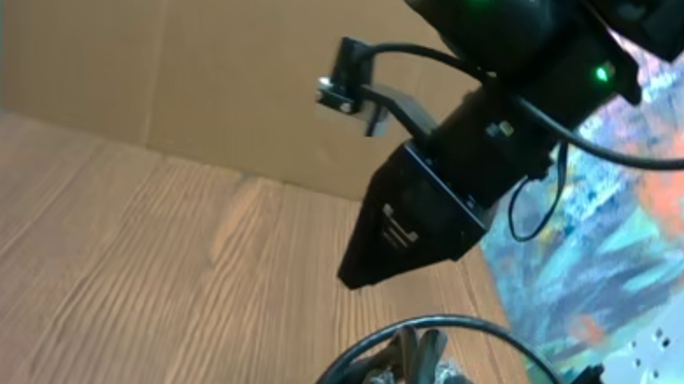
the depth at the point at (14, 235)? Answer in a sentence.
The point at (14, 235) sits about 28 inches away.
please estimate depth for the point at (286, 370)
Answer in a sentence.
It's about 25 inches away.
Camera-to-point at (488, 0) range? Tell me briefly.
Estimated at 10 inches.
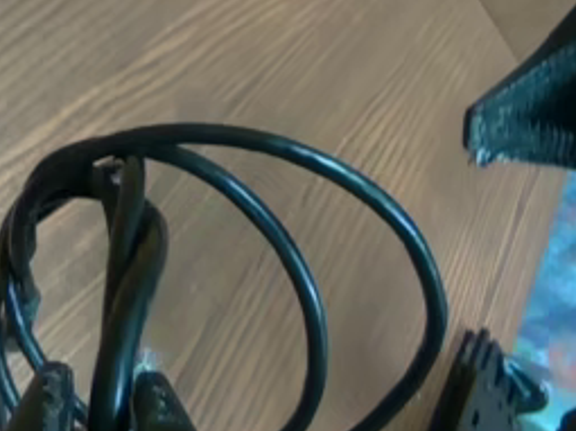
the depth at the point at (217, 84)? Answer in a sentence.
The point at (217, 84) sits about 22 inches away.
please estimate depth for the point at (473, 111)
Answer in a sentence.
It's about 10 inches away.
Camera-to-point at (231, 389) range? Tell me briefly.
Estimated at 19 inches.
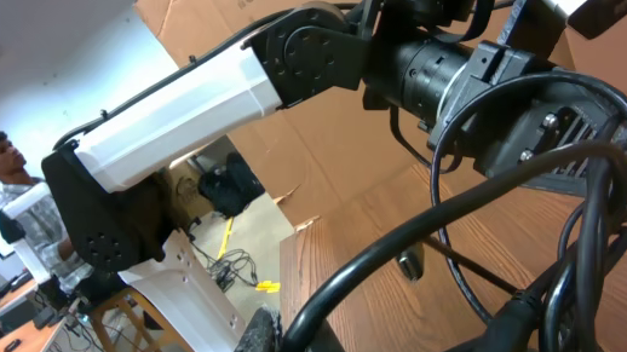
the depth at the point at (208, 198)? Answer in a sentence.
The point at (208, 198) sits about 153 inches away.
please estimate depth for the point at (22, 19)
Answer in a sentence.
It's about 134 inches away.
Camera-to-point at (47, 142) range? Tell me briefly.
Estimated at 147 inches.
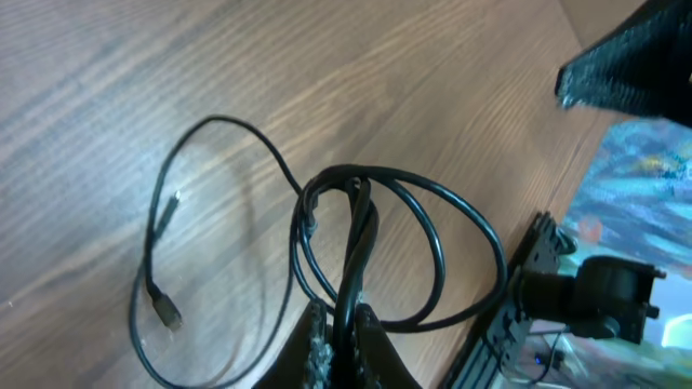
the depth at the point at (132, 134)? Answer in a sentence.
The point at (132, 134) sits about 11 inches away.
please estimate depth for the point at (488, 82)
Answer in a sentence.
It's about 22 inches away.
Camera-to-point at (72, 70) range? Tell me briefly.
Estimated at 11 inches.
